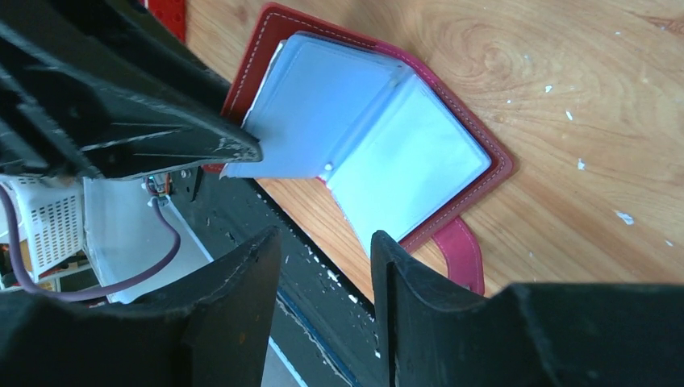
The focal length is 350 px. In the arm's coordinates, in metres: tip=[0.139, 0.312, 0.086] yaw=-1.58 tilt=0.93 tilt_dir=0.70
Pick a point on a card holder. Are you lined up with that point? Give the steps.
Card holder: at (402, 153)
Spot straight below the gripper: (400, 204)
Gap right in the image: about 0.000 m
Gap up in the image: about 0.029 m
Image right, in the arm's axes = (cos(yaw), sin(yaw)) = (cos(-1.58), sin(-1.58)) = (-0.009, -1.000)
Image up, in the arm's axes = (-sin(yaw), cos(yaw)) = (1.000, -0.009)
Move = gap right * image right + gap up * image up = 0.000 * (-0.009, -1.000) + 0.029 * (1.000, -0.009) = (0.029, 0.000) m
Goal = tip + move = (0.139, 0.312) + (0.029, 0.000) = (0.168, 0.312) m
Length of the move = sqrt(0.029^2 + 0.000^2) = 0.029 m
Lined up (within 0.02 m)? 0.029 >= 0.02, so no
